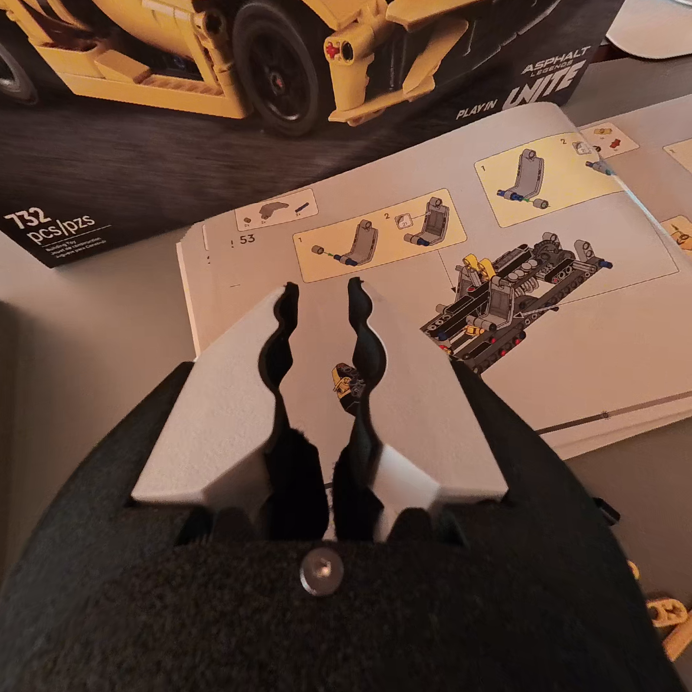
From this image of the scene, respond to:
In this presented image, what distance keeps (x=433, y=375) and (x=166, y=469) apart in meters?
0.065

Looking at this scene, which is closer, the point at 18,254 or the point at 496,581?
the point at 496,581

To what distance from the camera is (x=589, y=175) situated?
0.207 meters

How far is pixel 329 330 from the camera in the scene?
19.6 cm

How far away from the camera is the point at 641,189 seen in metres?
0.231

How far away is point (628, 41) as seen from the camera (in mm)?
290

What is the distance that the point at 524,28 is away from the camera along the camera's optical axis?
0.641ft

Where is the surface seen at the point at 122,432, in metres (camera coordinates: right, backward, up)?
(-0.048, -0.073, -0.018)

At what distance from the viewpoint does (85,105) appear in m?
0.142

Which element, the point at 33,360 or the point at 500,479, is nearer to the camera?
the point at 500,479

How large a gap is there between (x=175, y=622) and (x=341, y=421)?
135 mm

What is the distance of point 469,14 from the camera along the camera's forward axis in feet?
0.578

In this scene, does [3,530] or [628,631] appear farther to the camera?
[3,530]

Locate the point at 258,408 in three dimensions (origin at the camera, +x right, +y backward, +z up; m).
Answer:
(-0.021, -0.081, -0.014)

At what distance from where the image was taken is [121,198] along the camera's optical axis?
0.606ft

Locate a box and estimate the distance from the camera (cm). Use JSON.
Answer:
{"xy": [181, 92], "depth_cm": 15.2}

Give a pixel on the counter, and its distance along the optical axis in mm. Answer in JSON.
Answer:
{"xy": [91, 317], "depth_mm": 198}

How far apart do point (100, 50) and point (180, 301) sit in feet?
0.387

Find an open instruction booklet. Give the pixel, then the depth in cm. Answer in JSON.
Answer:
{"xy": [565, 362], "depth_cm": 18.5}

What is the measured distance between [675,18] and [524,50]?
0.726 feet
